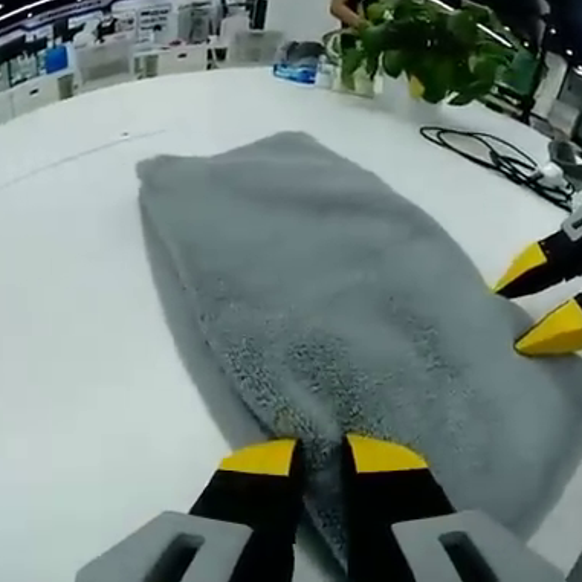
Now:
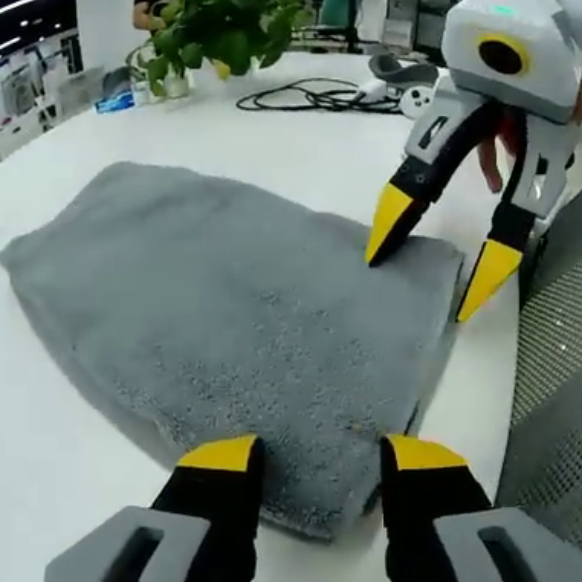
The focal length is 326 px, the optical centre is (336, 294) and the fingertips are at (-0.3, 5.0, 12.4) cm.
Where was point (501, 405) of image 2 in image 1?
out of view
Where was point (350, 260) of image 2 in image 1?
[503, 336]
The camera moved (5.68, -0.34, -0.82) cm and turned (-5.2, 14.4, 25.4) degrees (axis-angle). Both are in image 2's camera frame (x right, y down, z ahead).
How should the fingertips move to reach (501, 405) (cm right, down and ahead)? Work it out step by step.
Match in image 1: out of view, so can't triangulate
Estimated depth ≈ 14.9 cm
Right of the camera ≈ 8.7 cm
Down from the camera ≈ 5.9 cm
From the fingertips = (right, down, depth) - fingertips = (8.7, 5.9, 14.9) - (-0.3, 5.0, 12.4) = (9.0, 0.9, 2.5) cm
Would closing now pinch that exact spot? no
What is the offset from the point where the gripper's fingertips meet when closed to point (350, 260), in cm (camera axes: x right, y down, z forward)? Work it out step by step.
Match in image 1: (503, 336)
Lens distortion: too large to triangulate
Estimated depth ≈ 19.4 cm
Right of the camera = (x - centre x) × depth / focal length = (350 - 336) × 19.4 / 326 = 0.8 cm
Down from the camera = (y - centre y) × depth / focal length = (260 - 294) × 19.4 / 326 = -2.0 cm
From the fingertips = (right, down, depth) - fingertips = (0.8, -2.0, 19.4) - (-0.3, 5.0, 12.4) = (1.1, -7.0, 7.0) cm
Would closing now pinch that exact spot? no
